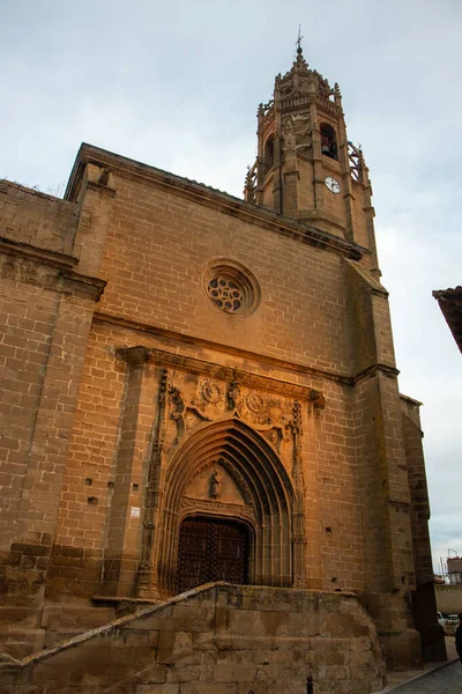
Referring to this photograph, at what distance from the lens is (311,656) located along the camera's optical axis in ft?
20.8

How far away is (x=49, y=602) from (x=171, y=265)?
6.21 metres

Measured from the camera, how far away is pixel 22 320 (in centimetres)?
833

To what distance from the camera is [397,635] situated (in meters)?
9.04

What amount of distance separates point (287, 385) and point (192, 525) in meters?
3.15

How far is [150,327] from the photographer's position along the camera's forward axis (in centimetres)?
995

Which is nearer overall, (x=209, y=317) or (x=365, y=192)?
(x=209, y=317)

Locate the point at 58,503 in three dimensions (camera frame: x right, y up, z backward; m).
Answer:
(-2.35, -2.13, -7.51)

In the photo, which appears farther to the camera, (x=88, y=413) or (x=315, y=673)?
(x=88, y=413)

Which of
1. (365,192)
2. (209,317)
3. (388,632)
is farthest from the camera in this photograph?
(365,192)

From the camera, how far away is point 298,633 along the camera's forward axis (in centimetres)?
642

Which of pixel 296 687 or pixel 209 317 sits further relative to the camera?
pixel 209 317

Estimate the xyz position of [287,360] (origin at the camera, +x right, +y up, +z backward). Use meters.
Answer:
(1.14, -0.27, -11.23)

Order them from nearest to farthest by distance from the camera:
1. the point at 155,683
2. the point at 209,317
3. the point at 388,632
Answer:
the point at 155,683 → the point at 388,632 → the point at 209,317

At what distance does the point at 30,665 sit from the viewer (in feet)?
16.0

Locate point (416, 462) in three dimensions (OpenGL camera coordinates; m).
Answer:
(3.99, -2.47, -11.84)

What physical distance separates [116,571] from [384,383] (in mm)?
6217

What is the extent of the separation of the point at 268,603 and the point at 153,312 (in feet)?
18.3

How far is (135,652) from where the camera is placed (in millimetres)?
5422

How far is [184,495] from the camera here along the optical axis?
945 centimetres

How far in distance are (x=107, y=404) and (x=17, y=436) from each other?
1783 mm

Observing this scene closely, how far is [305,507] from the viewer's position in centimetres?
989

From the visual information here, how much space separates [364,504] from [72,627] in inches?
225
